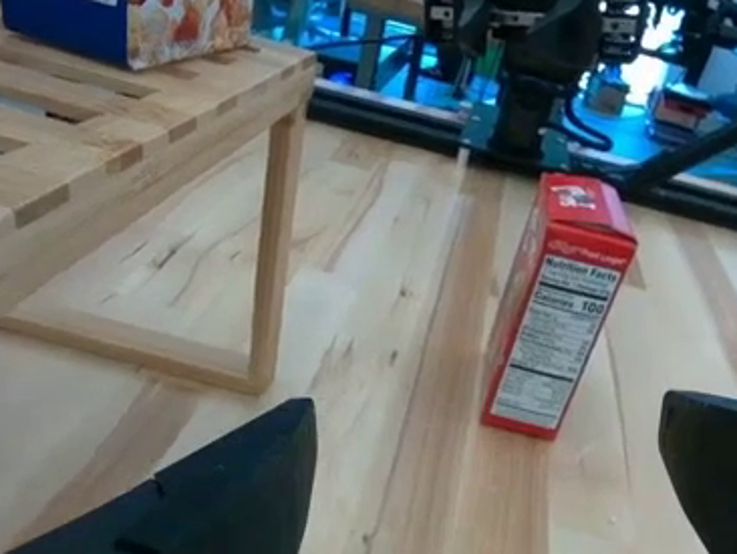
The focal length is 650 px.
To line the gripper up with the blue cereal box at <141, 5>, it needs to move nine centimetres to the left.
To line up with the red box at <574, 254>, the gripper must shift right.
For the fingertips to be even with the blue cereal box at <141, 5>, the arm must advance ten centimetres.
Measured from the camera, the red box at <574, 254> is thirty centimetres away.
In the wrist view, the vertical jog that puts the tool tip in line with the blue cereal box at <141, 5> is seven centimetres up.
